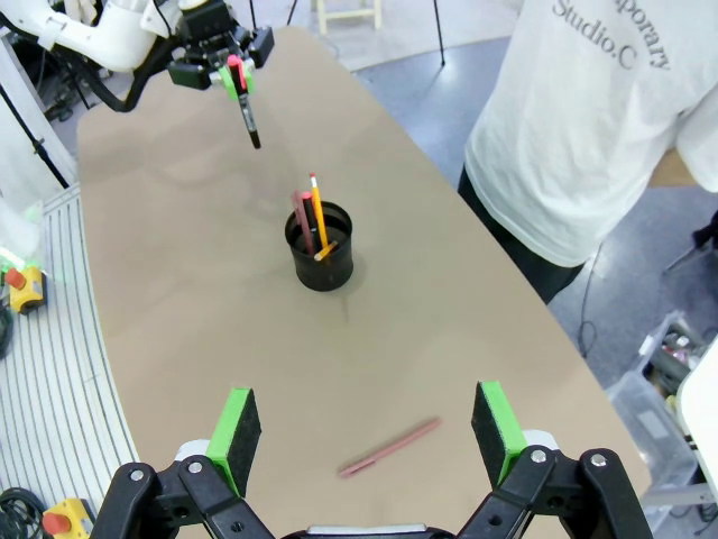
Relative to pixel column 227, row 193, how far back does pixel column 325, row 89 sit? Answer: 11.8 centimeters.
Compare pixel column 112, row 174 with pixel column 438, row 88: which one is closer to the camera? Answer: Pixel column 112, row 174.
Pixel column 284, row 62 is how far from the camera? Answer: 80.9 centimeters.
